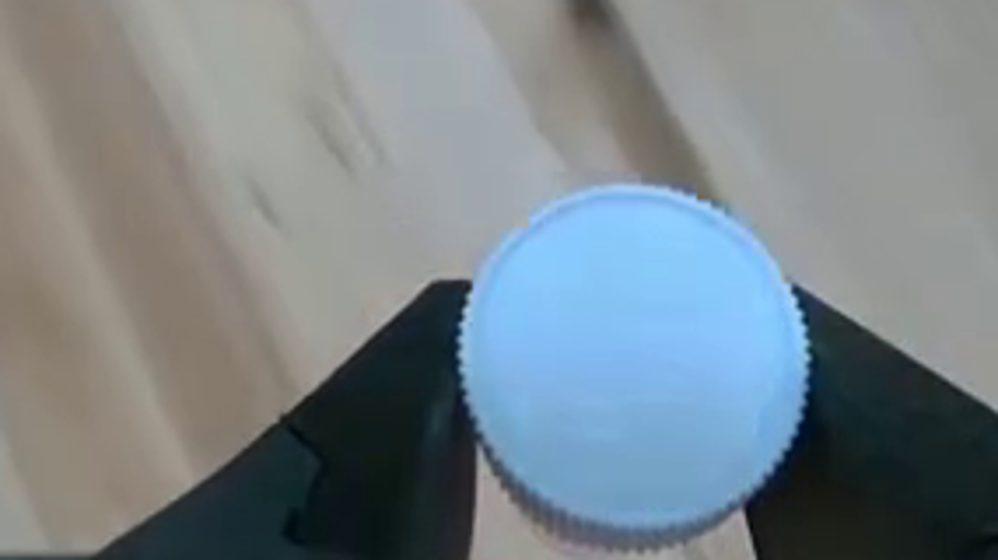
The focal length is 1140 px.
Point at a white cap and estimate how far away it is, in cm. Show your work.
Position in the image: (632, 337)
Edge pixels: (522, 231), (744, 498)
Size in pixels = √((744 - 522)² + (498 - 231)²) = 347 px
Real size ≈ 2.5 cm
Depth = focal length × real size / size in pixels = 1140 × 2.5 / 347 = 8.2 cm
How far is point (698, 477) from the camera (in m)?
0.079
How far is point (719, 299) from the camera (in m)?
0.084
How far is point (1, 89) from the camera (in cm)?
33.9
